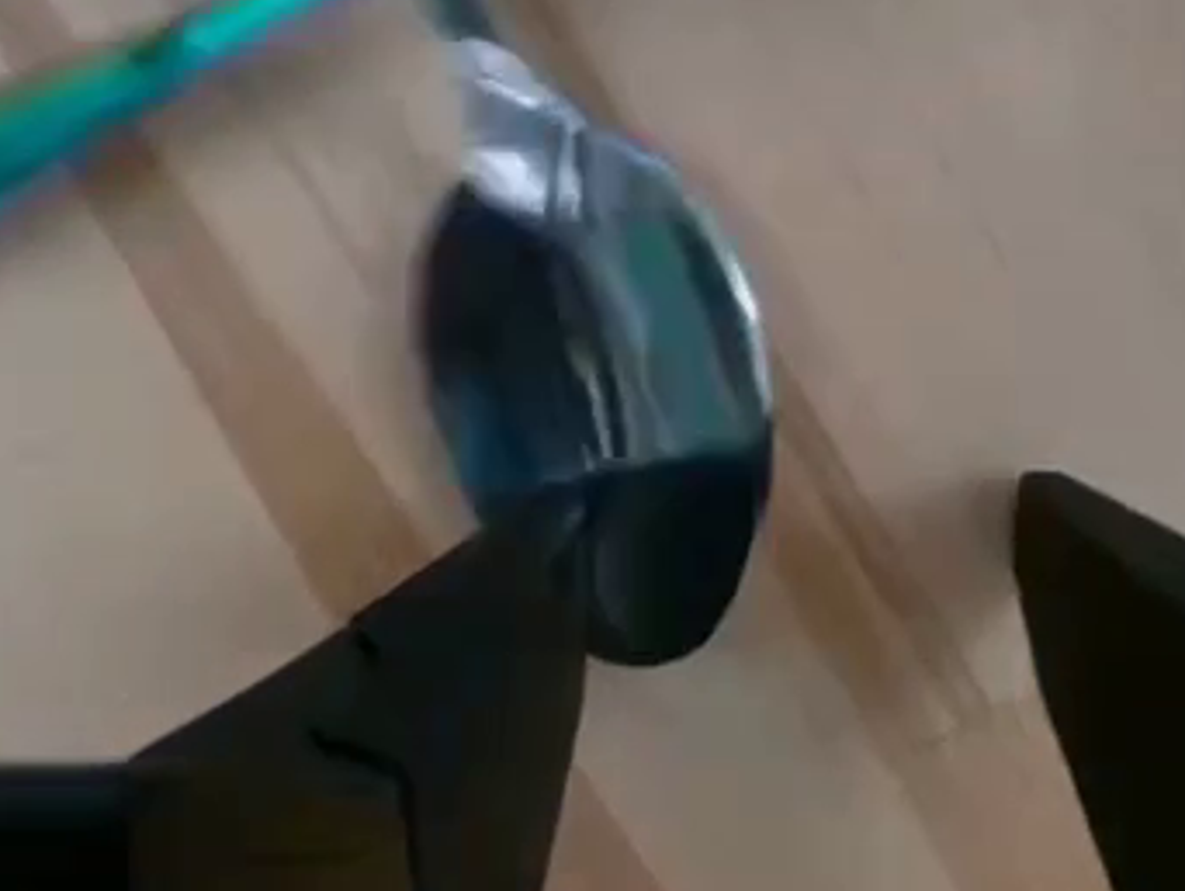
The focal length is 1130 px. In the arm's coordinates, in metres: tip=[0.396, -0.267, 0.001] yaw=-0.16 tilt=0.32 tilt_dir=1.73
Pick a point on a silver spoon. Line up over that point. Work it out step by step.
Silver spoon: pixel (580, 369)
Spot straight below the gripper: (811, 516)
Gap right in the picture ≈ -0.021 m
Gap up in the picture ≈ 0.015 m
Picture right, in the arm's axes = (cos(yaw), sin(yaw)) = (cos(-0.16), sin(-0.16)) = (0.987, -0.159)
Picture up, in the arm's axes = (-sin(yaw), cos(yaw)) = (0.159, 0.987)
Move = gap right × picture right + gap up × picture up = -0.021 × (0.987, -0.159) + 0.015 × (0.159, 0.987) = (-0.018, 0.018) m
Target = tip + move = (0.396, -0.267) + (-0.018, 0.018) = (0.378, -0.249) m
Distance to move = √((-0.018)² + 0.018²) = 0.025 m
Lined up already (within 0.02 m)? 0.025 ≥ 0.02, so no
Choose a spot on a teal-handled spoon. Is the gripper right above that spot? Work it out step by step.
Teal-handled spoon: pixel (95, 91)
Spot straight below the gripper: (811, 516)
Gap right in the picture ≈ -0.069 m
Gap up in the picture ≈ 0.041 m
Picture right, in the arm's axes = (cos(yaw), sin(yaw)) = (cos(-0.16), sin(-0.16)) = (0.987, -0.159)
Picture up, in the arm's axes = (-sin(yaw), cos(yaw)) = (0.159, 0.987)
Move = gap right × picture right + gap up × picture up = -0.069 × (0.987, -0.159) + 0.041 × (0.159, 0.987) = (-0.062, 0.051) m
Target = tip + move = (0.396, -0.267) + (-0.062, 0.051) = (0.334, -0.216) m
Distance to move = √((-0.062)² + 0.051²) = 0.080 m
Lined up (within 0.02 m)? 0.080 ≥ 0.02, so no
